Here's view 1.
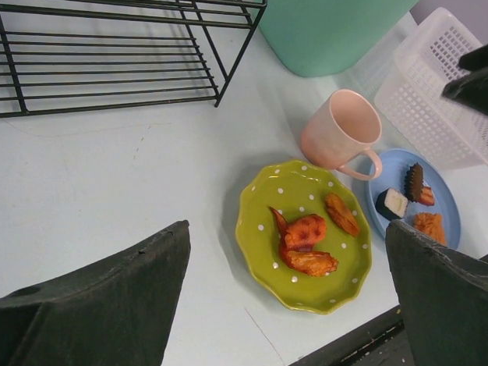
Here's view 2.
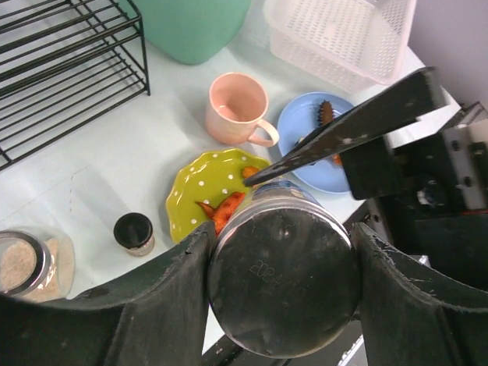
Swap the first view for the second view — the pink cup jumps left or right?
Left.
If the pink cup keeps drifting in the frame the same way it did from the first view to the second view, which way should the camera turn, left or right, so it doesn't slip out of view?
Left.
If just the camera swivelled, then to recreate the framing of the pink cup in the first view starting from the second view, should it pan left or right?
Left.
